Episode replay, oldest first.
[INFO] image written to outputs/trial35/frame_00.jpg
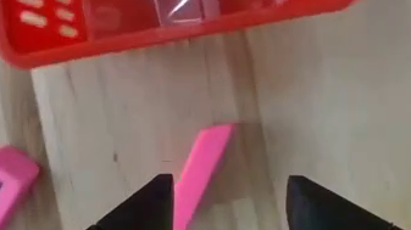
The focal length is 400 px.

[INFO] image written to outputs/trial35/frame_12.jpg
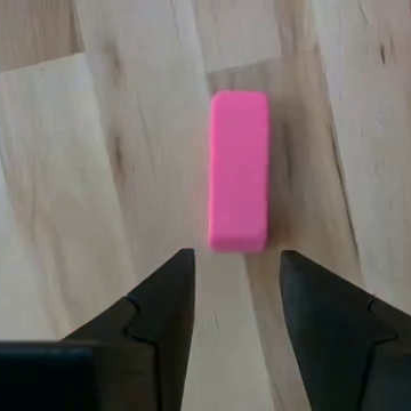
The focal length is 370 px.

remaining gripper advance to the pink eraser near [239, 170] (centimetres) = 3
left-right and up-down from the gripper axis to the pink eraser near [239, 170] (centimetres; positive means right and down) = 0, -2
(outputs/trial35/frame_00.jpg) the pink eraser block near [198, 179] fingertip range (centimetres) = 5
